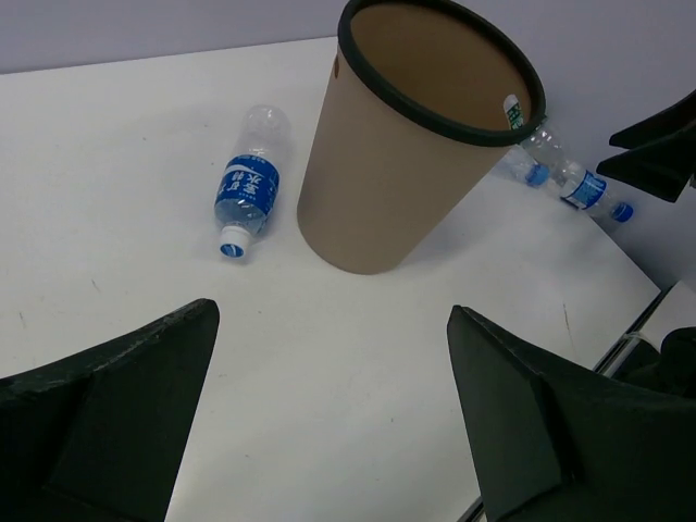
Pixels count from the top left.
What's the minimum gripper opening that fits around the bottle near (247, 190)? Approximately 6.0 cm.
